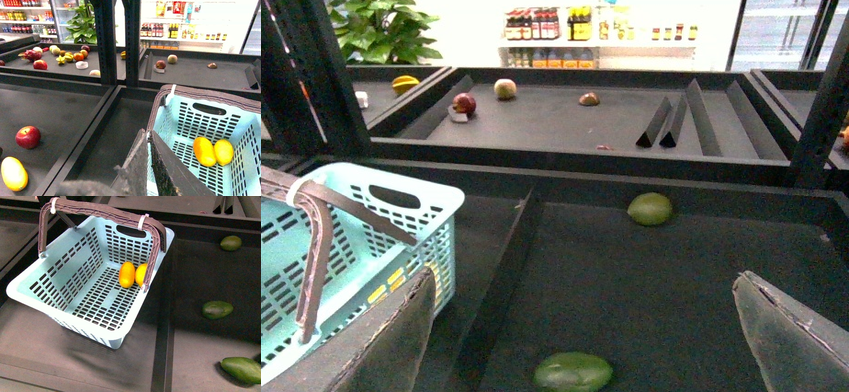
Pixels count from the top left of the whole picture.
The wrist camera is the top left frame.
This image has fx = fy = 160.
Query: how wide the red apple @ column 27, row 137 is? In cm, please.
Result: 8.3 cm
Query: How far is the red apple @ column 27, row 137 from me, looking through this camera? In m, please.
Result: 0.593 m
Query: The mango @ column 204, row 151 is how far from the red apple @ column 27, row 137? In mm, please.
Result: 625 mm
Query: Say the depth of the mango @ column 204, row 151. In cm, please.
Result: 53.7 cm
